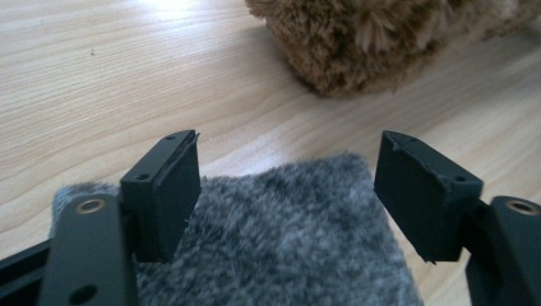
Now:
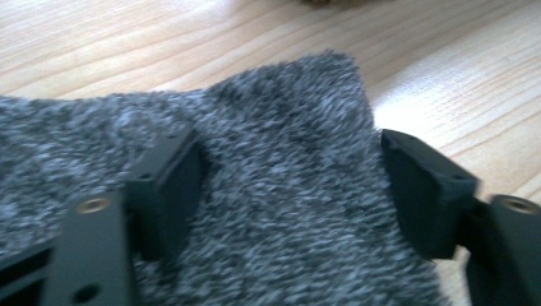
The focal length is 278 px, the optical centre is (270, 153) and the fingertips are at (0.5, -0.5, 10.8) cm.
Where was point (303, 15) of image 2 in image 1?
[315, 106]
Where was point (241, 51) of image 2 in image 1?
[270, 135]
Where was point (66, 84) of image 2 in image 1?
[125, 161]
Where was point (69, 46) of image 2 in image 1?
[123, 125]
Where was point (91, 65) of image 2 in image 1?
[144, 143]
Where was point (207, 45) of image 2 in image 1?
[242, 128]
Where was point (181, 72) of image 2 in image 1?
[223, 152]
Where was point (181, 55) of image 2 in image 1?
[222, 137]
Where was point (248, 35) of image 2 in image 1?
[274, 121]
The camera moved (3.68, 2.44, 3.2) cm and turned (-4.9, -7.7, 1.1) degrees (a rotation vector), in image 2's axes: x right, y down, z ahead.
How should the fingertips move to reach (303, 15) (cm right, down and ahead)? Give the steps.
In image 1: (315, 106)
Lens distortion: small
Corrected for the turn = (315, 106) rotated by (4.9, 7.7, -1.1) degrees = (355, 78)
Parallax in y = 78 - 15 = 63 px
Pixels from centre = 78 - 153 = -75 px
Depth = (focal length * move down - pixels from centre * move ahead) / parallax = (278 * 2.44 - (-75) * 3.2) / 63 = (678.32 - (-240)) / 63 = 918.32 / 63 = 14.6 cm
Right of the camera = (x - centre x) * depth / focal length = (303 - 270) * 14.6 / 278 = 1.7 cm
Down from the camera = (y - centre y) * depth / focal length = (15 - 153) * 14.6 / 278 = -7.2 cm
From the fingertips = (right, down, depth) - fingertips = (1.7, -7.2, 14.6) - (0.5, -0.5, 10.8) = (1.2, -6.7, 3.8) cm
Would closing now pinch that exact spot? no
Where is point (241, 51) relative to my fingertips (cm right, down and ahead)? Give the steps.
In image 1: (270, 135)
Lens distortion: small
Corrected for the turn = (270, 135) rotated by (4.9, 7.7, -1.1) degrees = (307, 110)
Parallax in x = 307 - 241 = 66 px
Pixels from centre = 307 - 270 = 37 px
Depth = (focal length * move right - pixels from centre * move ahead) / parallax = (278 * 3.68 - 37 * 3.2) / 66 = (1023.04 - 118.4) / 66 = 904.64 / 66 = 13.7 cm
Right of the camera = (x - centre x) * depth / focal length = (241 - 270) * 13.7 / 278 = -1.4 cm
Down from the camera = (y - centre y) * depth / focal length = (51 - 153) * 13.7 / 278 = -5.0 cm
From the fingertips = (right, down, depth) - fingertips = (-1.4, -5.0, 13.7) - (0.5, -0.5, 10.8) = (-1.9, -4.5, 2.9) cm
Would closing now pinch that exact spot? no
